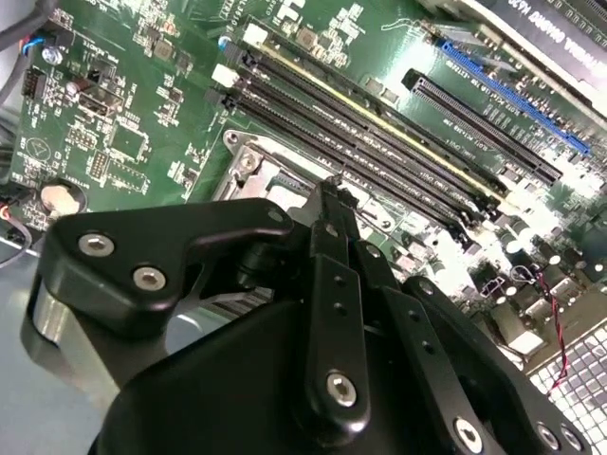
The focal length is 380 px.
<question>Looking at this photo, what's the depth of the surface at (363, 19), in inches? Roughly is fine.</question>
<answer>6</answer>
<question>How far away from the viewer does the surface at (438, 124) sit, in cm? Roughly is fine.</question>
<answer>18</answer>
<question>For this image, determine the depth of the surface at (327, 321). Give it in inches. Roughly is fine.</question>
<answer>3</answer>
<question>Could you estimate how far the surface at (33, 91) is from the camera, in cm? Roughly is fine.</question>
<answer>17</answer>
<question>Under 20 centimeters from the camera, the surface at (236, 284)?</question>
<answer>yes</answer>
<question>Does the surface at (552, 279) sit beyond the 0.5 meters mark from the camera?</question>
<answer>no</answer>
